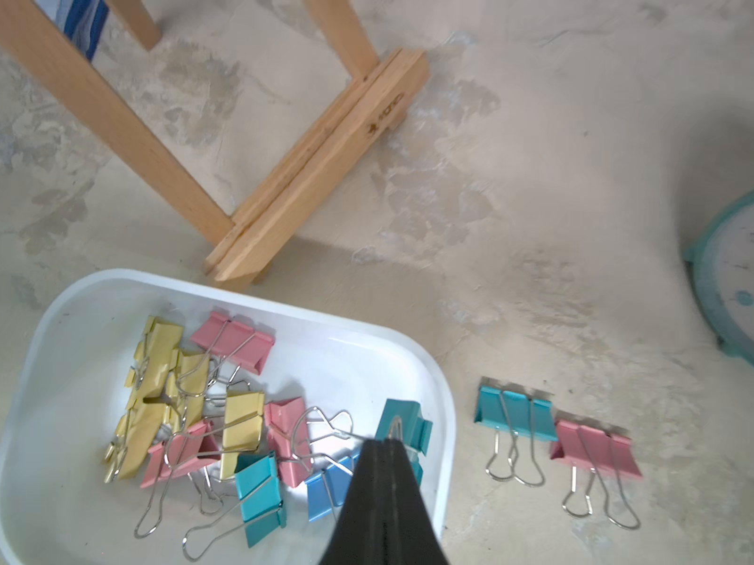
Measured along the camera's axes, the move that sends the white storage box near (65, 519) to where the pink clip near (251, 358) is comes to 4 in to the right, 3 in up and 1 in forward.
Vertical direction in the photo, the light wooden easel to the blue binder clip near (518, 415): down.
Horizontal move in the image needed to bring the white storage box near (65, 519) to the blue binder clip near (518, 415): right.
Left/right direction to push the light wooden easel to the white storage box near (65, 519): left.
